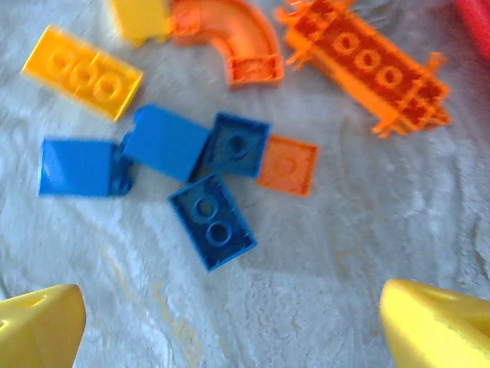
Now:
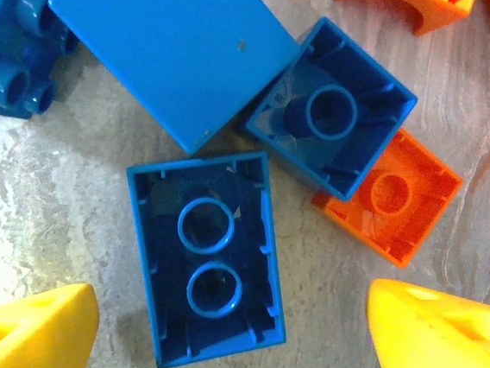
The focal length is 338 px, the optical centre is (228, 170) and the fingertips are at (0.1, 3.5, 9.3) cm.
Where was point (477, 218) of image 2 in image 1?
[351, 158]
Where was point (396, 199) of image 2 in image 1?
[291, 167]
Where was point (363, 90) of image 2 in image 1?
[252, 127]
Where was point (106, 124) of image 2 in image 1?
[155, 186]
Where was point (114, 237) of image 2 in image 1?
[175, 232]
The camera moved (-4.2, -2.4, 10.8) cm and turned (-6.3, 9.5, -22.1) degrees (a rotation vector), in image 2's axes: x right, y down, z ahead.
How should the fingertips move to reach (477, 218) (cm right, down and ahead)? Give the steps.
Same point in image 1: (351, 158)
Lens distortion: small
Corrected for the turn = (351, 158) rotated by (6.3, -9.5, 22.1) degrees = (295, 158)
Disparity in x = 295 - 477 = -182 px
Pixels from centre = 295 - 228 = 67 px
Depth = (focal length * move right - pixels from centre * move ahead) / disparity = (338 * (-4.2) - 67 * 10.8) / (-182) = (-1419.6 - 723.6) / (-182) = -2143.2 / (-182) = 11.8 cm
Right of the camera = (x - centre x) * depth / focal length = (477 - 228) * 11.8 / 338 = 8.7 cm
Down from the camera = (y - centre y) * depth / focal length = (218 - 170) * 11.8 / 338 = 1.7 cm
Offset = (right, down, depth) - fingertips = (8.7, 1.7, 11.8) - (0.1, 3.5, 9.3) = (8.6, -1.8, 2.5) cm
Is that point where the fingertips would close? no
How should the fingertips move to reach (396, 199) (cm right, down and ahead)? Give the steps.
Same point in image 1: (291, 167)
Lens distortion: small
Corrected for the turn = (291, 167) rotated by (6.3, -9.5, 22.1) degrees = (239, 144)
Disparity in x = 239 - 396 = -157 px
Pixels from centre = 239 - 228 = 11 px
Depth = (focal length * move right - pixels from centre * move ahead) / disparity = (338 * (-4.2) - 11 * 10.8) / (-157) = (-1419.6 - 118.8) / (-157) = -1538.4 / (-157) = 9.8 cm
Right of the camera = (x - centre x) * depth / focal length = (396 - 228) * 9.8 / 338 = 4.9 cm
Down from the camera = (y - centre y) * depth / focal length = (199 - 170) * 9.8 / 338 = 0.8 cm
Offset = (right, down, depth) - fingertips = (4.9, 0.8, 9.8) - (0.1, 3.5, 9.3) = (4.8, -2.7, 0.5) cm
Is that point where the fingertips would close? no
